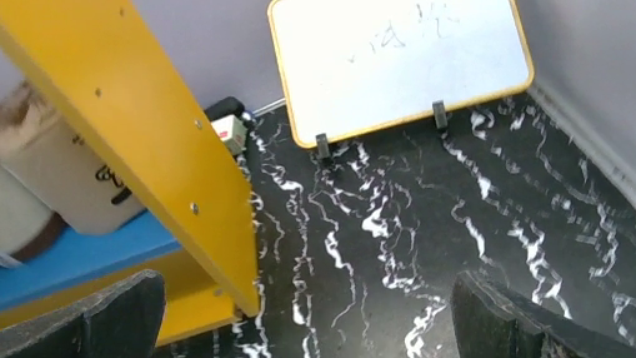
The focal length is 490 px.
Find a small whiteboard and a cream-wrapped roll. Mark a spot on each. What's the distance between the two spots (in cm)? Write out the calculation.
Small whiteboard: at (416, 29), depth ≈ 60.0 cm
Cream-wrapped roll: at (28, 138), depth ≈ 36.0 cm
Gap in the image plane ≈ 37.2 cm
Depth gap = 60.0 − 36.0 = 24.0 cm
Distance = √(gap in the image plane² + depth gap²) = √(37.2² + 24.0²) = 44.3 cm
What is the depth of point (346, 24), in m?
0.619
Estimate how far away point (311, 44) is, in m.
0.627
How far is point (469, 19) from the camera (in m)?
0.587
